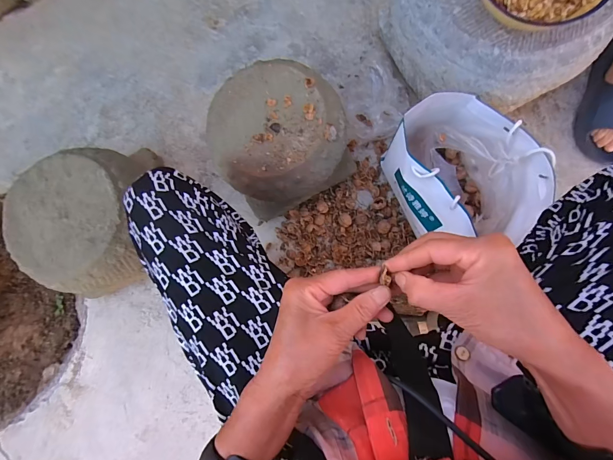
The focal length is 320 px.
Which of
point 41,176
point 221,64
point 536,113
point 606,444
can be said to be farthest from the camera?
point 221,64

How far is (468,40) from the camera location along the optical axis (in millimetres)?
490

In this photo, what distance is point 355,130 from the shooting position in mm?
700

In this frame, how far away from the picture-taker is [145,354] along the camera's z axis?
0.726m

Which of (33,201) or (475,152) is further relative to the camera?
(33,201)

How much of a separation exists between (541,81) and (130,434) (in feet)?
3.423

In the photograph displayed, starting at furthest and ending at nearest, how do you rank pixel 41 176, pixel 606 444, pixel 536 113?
1. pixel 536 113
2. pixel 41 176
3. pixel 606 444

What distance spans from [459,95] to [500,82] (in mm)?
62

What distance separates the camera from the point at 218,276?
1.239 ft

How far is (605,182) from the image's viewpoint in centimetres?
36.8

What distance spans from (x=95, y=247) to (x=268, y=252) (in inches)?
12.83

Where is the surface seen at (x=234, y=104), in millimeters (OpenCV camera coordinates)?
(-126, -220, 563)

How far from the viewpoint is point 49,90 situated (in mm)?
824

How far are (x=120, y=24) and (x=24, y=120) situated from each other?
34.7 cm

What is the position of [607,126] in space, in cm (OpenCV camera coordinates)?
(61.1, -20.9, 65.0)

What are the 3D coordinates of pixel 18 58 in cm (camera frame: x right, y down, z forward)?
(-76.0, -45.1, 84.6)

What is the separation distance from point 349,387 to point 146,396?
0.632 metres

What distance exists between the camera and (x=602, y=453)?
0.199 m

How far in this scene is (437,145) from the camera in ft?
1.744

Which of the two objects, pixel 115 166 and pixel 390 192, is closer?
pixel 115 166

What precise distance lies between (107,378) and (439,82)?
35.92 inches

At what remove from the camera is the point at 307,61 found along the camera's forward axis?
0.754 m

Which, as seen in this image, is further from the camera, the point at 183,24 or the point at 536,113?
the point at 183,24
